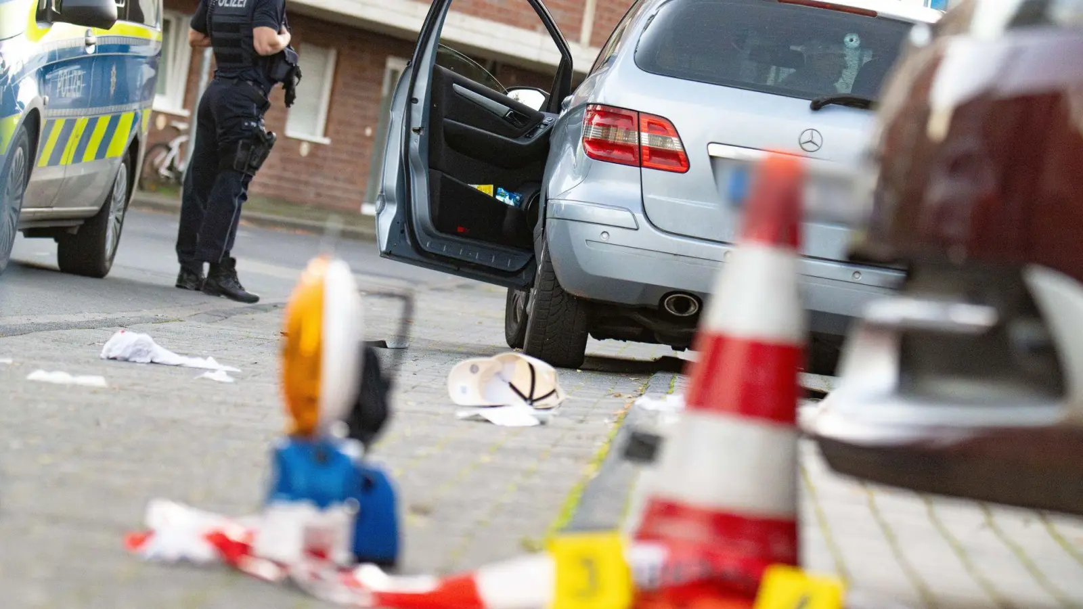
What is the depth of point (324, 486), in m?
5.418
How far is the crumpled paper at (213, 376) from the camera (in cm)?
1095.3
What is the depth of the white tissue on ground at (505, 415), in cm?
1000.8
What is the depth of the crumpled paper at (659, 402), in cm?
1097.7
